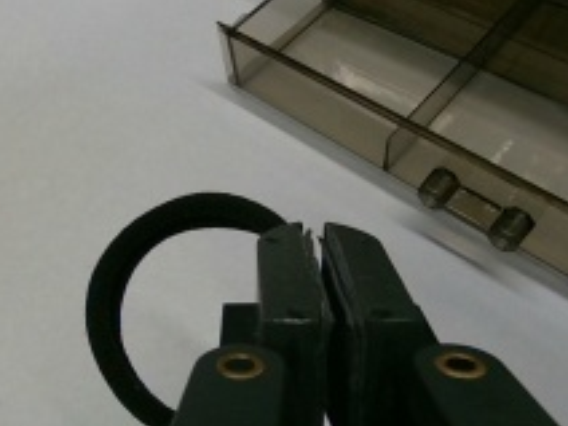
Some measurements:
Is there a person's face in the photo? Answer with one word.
No
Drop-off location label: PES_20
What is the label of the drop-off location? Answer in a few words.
PES_20
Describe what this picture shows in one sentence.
A dark gripper with two jaws is over a white surface, with a black ring beside it and a see-through brownish plastic box with compartments at the upper right.
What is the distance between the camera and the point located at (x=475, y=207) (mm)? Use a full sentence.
From the viewpoint of this photo, the point located at (x=475, y=207) is 183 millimeters away.
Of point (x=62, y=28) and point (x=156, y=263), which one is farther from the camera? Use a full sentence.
Between point (x=156, y=263) and point (x=62, y=28), the greater distance from the camera belongs to point (x=62, y=28).
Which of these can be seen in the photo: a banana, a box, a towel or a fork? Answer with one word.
Box
